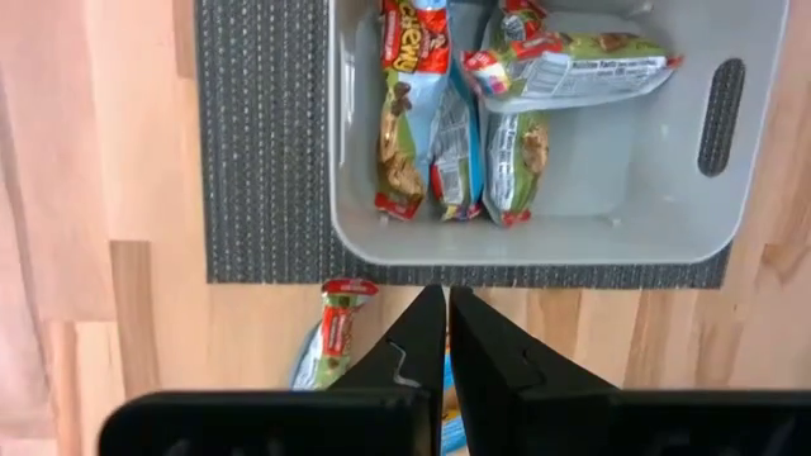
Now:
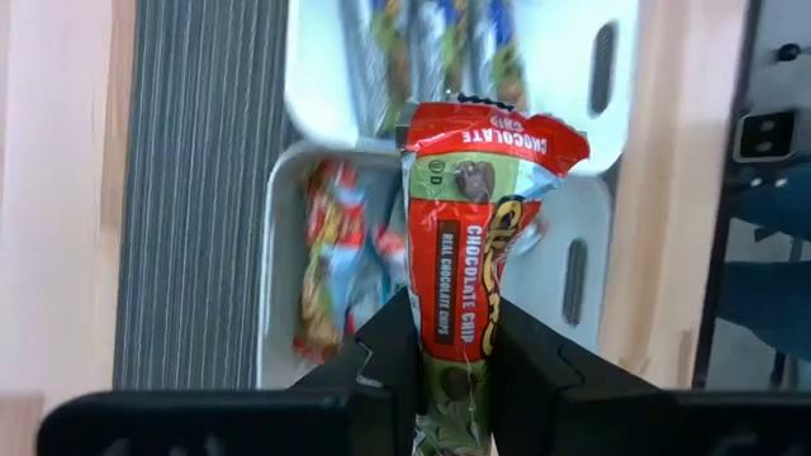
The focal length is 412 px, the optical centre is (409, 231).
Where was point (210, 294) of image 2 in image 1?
[289, 148]
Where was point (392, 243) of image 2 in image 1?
[483, 60]
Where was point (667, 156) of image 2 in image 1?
out of view
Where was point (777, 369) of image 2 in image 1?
out of view
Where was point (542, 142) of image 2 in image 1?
moved
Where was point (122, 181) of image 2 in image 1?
[193, 25]
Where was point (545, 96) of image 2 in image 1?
out of view
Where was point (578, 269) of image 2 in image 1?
[727, 99]
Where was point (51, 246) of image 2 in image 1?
[138, 96]
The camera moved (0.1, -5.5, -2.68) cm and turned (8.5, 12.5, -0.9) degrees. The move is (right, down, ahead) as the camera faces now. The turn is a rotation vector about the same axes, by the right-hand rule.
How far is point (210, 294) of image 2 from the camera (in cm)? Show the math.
Same point in image 1: (289, 148)
Lens distortion: small
Without the rotation = (289, 148) rotated by (-8.5, -12.5, 0.9) degrees = (188, 203)
Parallax in y = 203 - 294 = -91 px
Pixels from centre = 203 - 231 = -28 px
Depth = (focal length * move down - pixels from centre * move ahead) / parallax = (412 * (-5.5) - (-28) * (-2.68)) / (-91) = (-2266 - 75.04) / (-91) = -2341.04 / (-91) = 25.7 cm
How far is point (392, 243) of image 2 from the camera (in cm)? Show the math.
Same point in image 1: (483, 60)
Lens distortion: small
Without the rotation = (483, 60) rotated by (-8.5, -12.5, 0.9) degrees = (393, 131)
Parallax in y = 131 - 243 = -112 px
Pixels from centre = 131 - 231 = -100 px
Depth = (focal length * move down - pixels from centre * move ahead) / parallax = (412 * (-5.5) - (-100) * (-2.68)) / (-112) = (-2266 - 268) / (-112) = -2534 / (-112) = 22.6 cm
